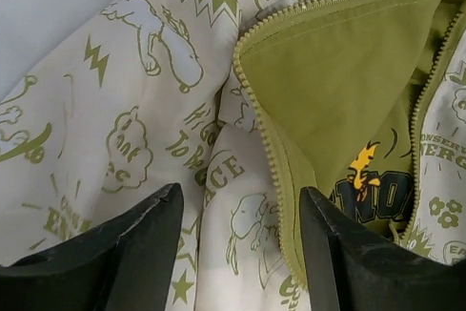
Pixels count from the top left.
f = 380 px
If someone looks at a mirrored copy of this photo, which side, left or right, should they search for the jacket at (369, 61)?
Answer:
Left
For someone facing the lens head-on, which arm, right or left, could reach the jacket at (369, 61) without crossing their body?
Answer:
Left
